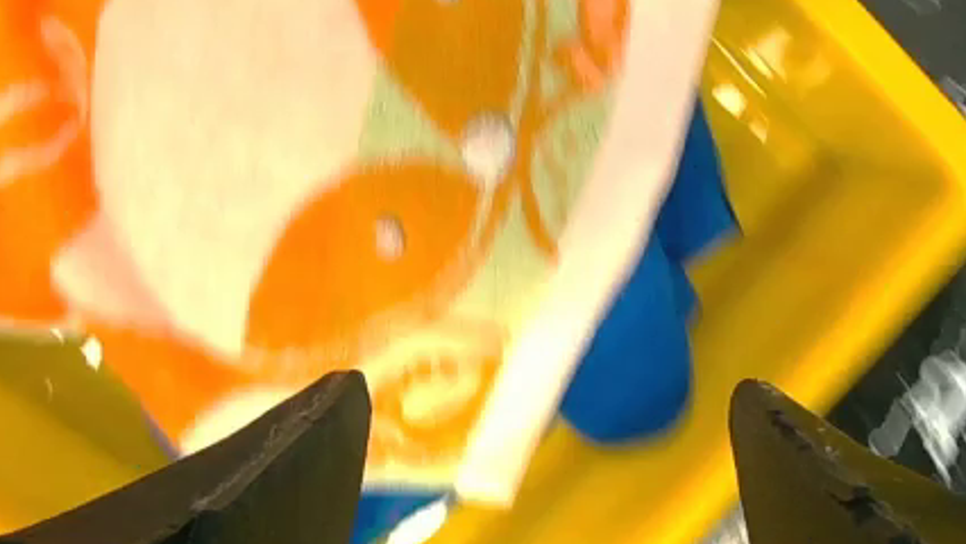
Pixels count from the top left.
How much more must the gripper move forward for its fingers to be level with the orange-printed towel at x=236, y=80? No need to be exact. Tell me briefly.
89 millimeters forward.
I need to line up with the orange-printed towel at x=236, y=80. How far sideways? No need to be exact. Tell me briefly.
75 millimeters left or so.
